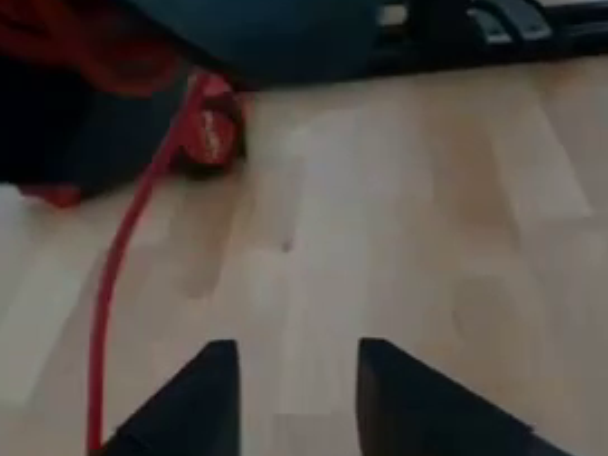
Estimate the distance from the camera to point column 79, row 421. Use cm.
about 33.7 centimeters
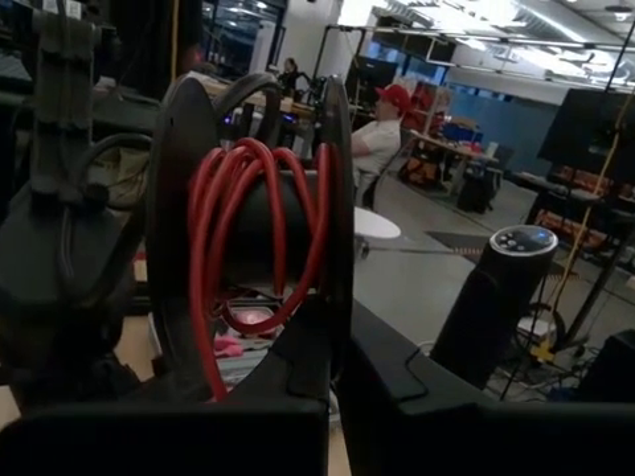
Estimate the distance from the camera to point column 44, row 266. Use cm.
about 20.0 centimeters
